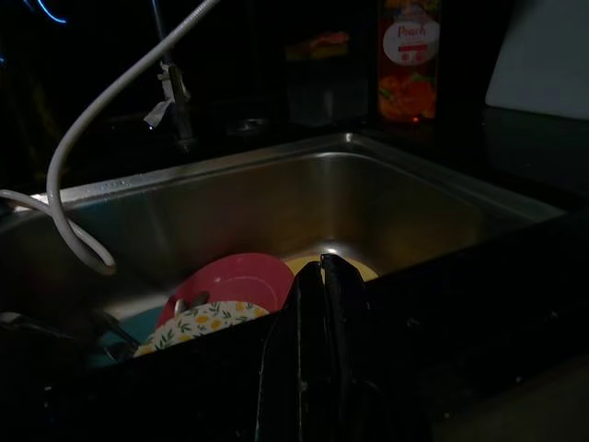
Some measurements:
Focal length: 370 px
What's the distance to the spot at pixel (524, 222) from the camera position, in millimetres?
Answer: 355mm
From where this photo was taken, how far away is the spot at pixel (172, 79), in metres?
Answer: 0.505m
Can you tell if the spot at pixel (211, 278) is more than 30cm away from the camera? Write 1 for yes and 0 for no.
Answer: 1
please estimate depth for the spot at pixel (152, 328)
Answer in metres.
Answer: 0.531m
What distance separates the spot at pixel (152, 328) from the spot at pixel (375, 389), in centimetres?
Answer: 53.3cm
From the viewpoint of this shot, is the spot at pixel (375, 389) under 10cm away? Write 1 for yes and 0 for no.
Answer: 1
